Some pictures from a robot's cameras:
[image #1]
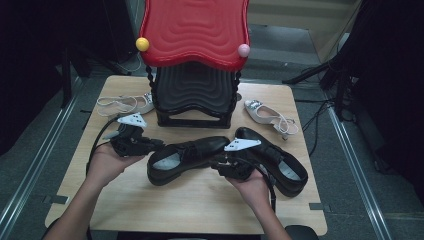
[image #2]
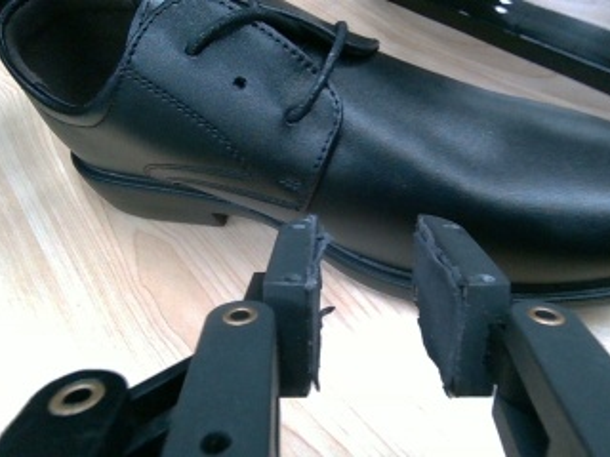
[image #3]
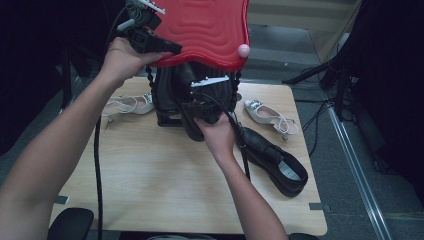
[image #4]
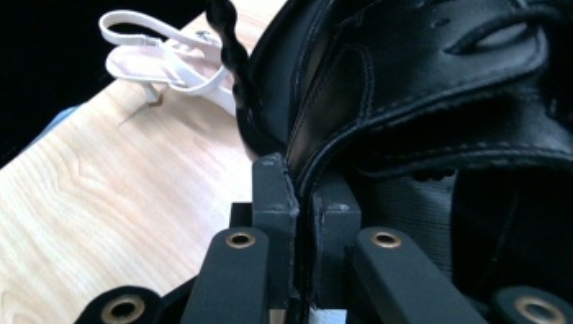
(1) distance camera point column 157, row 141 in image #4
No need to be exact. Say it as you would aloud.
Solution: Three hundred seventy-five millimetres.
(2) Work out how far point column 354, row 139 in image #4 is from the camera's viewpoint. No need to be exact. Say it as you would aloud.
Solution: Ninety-one millimetres.
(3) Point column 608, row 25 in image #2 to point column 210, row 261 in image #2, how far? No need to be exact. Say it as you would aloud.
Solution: Two hundred fifty-five millimetres.
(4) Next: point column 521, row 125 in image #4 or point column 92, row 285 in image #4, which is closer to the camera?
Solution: Point column 521, row 125 in image #4.
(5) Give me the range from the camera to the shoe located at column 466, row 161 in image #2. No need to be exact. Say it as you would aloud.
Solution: One hundred twenty-seven millimetres.
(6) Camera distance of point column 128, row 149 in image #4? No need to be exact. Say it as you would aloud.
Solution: Three hundred seventy-four millimetres.
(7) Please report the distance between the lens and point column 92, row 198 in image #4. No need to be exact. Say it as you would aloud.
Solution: Three hundred forty-four millimetres.
